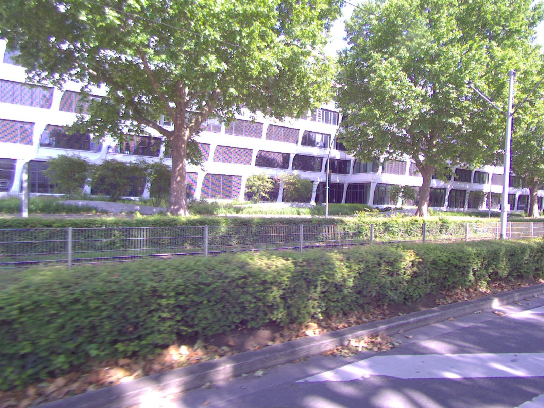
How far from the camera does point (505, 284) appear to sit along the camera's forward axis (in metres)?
6.18

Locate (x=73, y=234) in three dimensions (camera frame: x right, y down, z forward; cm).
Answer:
(-518, 77, 892)

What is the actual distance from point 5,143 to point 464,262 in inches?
1542

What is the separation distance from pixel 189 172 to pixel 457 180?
148ft

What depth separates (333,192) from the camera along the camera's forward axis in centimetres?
5190

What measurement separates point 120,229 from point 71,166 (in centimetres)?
1927

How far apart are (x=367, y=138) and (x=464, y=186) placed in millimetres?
33800

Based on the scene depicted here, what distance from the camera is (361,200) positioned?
48902 millimetres

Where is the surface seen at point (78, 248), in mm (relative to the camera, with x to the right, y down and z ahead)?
(-5007, 1106, 8833)

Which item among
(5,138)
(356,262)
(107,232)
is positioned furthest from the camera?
(5,138)

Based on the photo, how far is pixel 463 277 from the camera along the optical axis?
5.56 m

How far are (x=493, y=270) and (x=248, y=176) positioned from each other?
30.8 meters

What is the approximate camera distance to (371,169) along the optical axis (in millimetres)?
47220

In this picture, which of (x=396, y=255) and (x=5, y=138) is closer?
(x=396, y=255)

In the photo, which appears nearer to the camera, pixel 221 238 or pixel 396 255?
pixel 396 255

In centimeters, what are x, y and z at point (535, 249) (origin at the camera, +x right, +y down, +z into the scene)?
(547, 91, 677)

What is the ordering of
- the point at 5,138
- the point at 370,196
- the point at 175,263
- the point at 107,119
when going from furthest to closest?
1. the point at 370,196
2. the point at 5,138
3. the point at 107,119
4. the point at 175,263

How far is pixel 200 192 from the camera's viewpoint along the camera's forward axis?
126 ft

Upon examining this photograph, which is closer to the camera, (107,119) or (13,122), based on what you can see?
(107,119)

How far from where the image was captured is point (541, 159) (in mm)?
43228

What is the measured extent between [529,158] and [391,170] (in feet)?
55.6

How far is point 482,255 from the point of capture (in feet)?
18.8

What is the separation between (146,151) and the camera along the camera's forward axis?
3831 cm
